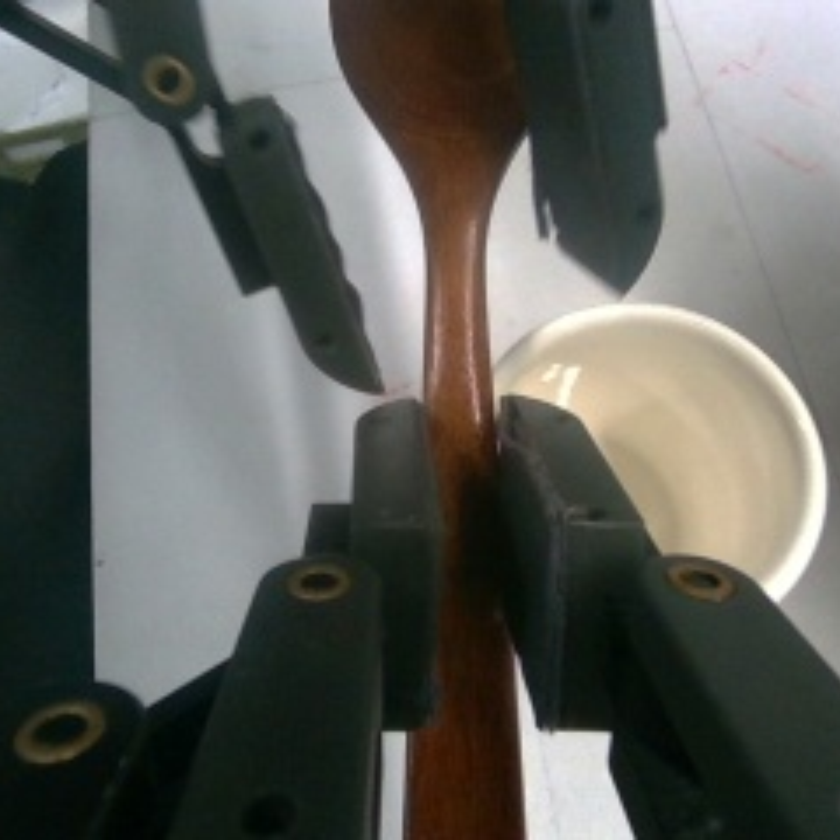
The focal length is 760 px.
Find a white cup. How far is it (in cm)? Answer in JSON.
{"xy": [687, 404], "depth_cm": 16.0}
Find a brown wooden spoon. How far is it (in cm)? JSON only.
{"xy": [425, 47], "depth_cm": 9.3}
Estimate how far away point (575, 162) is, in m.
0.105
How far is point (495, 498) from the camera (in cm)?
9.2
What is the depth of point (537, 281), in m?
0.227
